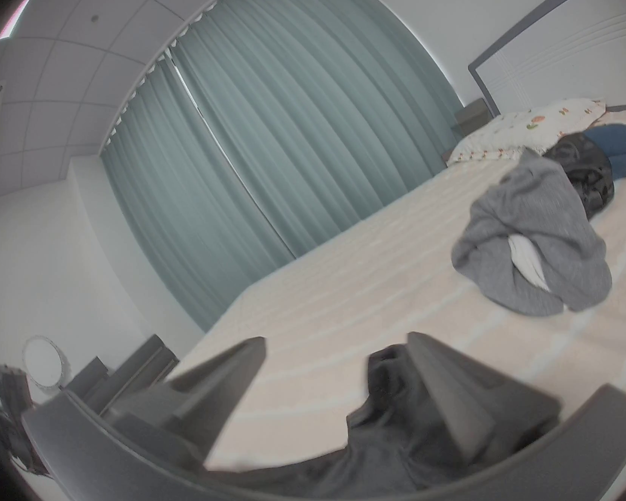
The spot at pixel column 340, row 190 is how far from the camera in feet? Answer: Approx. 4.3 ft
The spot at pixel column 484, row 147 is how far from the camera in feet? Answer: Approx. 1.8 ft
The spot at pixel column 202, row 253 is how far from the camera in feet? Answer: Approx. 5.6 ft
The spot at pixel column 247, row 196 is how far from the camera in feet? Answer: Approx. 4.8 ft
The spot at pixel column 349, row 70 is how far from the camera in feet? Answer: Approx. 3.3 ft
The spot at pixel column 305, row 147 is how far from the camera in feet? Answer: Approx. 4.1 ft
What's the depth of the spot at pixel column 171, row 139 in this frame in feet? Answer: Approx. 4.6 ft
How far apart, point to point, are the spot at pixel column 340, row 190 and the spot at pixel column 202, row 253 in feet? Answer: Approx. 4.5 ft
